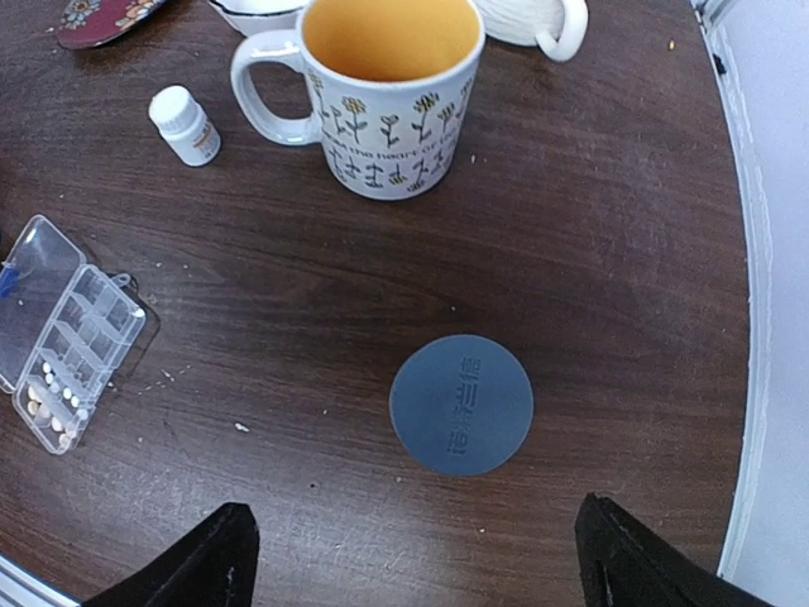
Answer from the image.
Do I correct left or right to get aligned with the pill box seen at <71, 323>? Left
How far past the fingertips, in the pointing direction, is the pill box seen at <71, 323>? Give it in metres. 0.148 metres
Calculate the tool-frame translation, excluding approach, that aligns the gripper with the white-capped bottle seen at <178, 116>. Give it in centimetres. Left 14.6 centimetres, then up 10.2 centimetres
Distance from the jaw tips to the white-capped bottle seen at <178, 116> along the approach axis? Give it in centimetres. 18.6 centimetres
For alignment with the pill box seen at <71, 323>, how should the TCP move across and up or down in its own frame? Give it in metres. Left 0.242 metres, then down 0.023 metres
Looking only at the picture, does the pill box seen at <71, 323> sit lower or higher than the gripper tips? Higher
